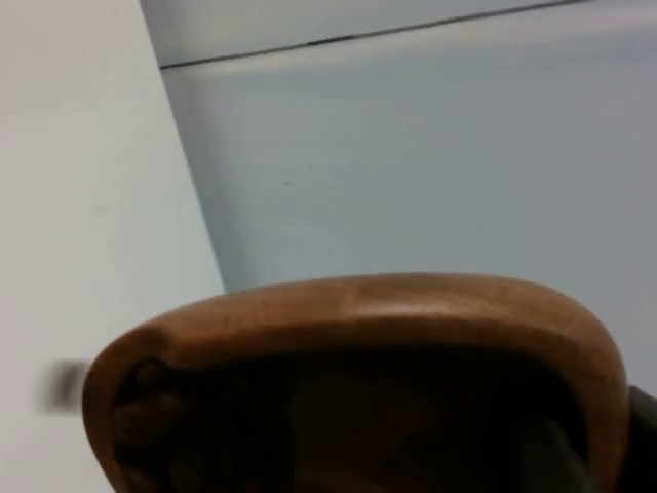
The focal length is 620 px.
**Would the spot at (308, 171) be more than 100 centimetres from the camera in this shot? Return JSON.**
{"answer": false}

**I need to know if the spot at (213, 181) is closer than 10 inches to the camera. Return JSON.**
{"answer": false}

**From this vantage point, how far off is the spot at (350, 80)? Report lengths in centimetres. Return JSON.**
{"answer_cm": 49}

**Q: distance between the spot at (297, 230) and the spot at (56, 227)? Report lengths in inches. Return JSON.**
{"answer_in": 8}

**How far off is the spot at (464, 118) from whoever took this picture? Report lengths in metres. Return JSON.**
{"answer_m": 0.50}

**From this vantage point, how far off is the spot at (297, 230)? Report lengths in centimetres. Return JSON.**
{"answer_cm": 58}

